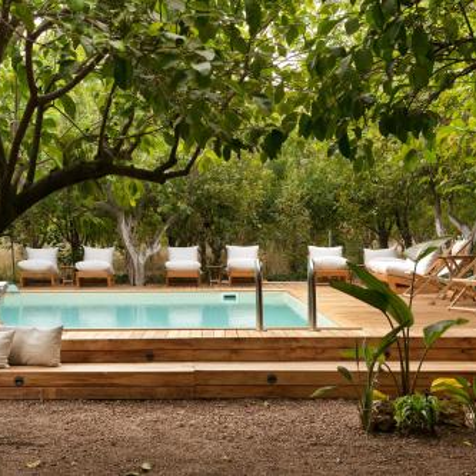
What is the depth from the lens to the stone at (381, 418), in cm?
478.5
